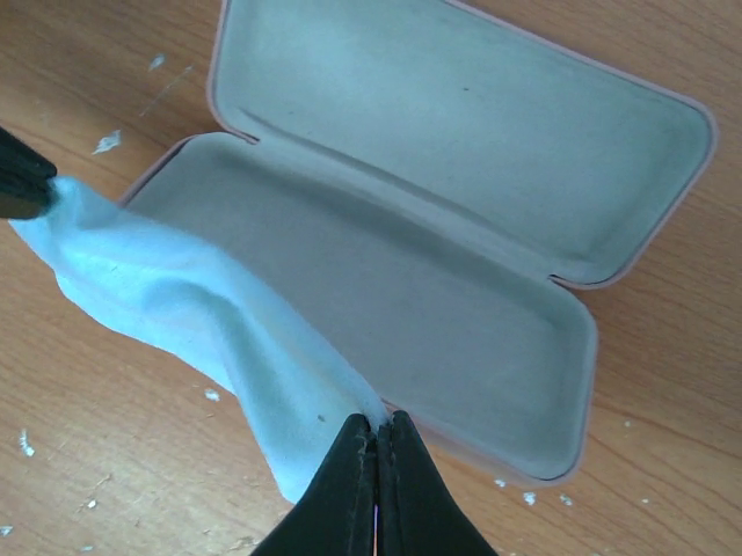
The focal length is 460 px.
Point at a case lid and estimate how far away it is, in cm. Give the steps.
Position in the image: (562, 153)
Opposite edges: (222, 27), (669, 211)
Apparent size = sqrt((669 - 222)^2 + (211 - 27)^2) = 483 px
True size: about 17.0 cm
Distance = focal length * true size / apparent size = 460 * 17.0 / 483 = 16.2 cm
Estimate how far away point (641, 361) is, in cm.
17.4
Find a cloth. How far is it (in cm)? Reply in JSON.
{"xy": [153, 283], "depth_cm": 11.6}
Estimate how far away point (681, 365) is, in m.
0.174
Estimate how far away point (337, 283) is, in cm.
15.9
